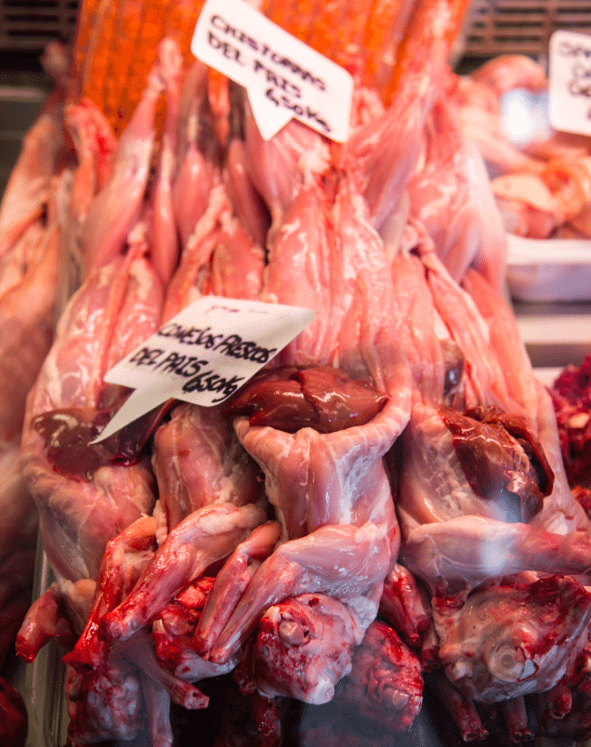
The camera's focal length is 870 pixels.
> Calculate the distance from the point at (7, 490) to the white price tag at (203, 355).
12.2 cm
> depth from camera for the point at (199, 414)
37.1 cm
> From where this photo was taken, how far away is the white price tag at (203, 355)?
37.5 cm
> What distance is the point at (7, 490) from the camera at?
41.3 cm
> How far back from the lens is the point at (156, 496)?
37.8 cm
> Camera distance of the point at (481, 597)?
33.9 cm
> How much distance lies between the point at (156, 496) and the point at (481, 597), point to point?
14.3 cm
